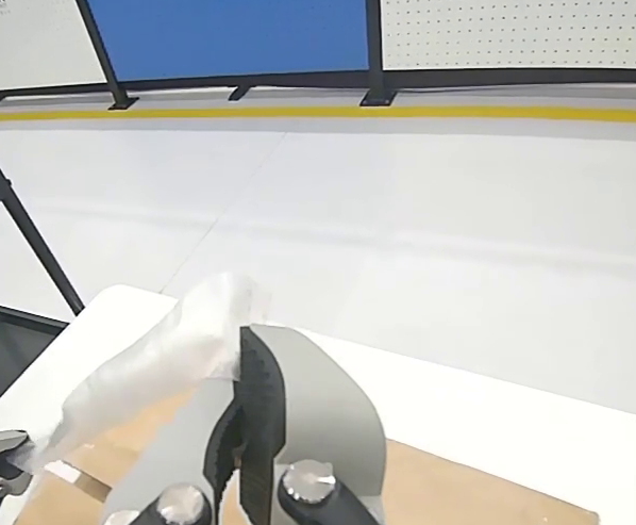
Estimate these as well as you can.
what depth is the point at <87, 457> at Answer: 32.2 centimeters.
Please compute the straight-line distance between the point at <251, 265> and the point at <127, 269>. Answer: 41.6 centimeters.
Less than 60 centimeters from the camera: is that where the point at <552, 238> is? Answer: No.
